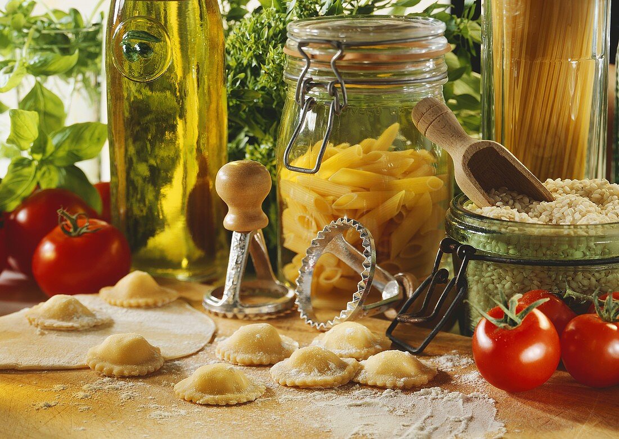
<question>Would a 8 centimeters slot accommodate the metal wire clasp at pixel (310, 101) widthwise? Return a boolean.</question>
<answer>true</answer>
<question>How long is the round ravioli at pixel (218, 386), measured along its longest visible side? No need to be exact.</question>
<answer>5 centimeters</answer>
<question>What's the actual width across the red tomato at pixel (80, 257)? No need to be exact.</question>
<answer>7 centimeters</answer>
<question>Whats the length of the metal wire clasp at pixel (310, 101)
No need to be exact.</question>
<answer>9 centimeters</answer>
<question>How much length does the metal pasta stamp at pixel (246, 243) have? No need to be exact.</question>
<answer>11 centimeters</answer>
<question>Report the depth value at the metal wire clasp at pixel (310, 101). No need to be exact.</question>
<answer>78 centimeters</answer>
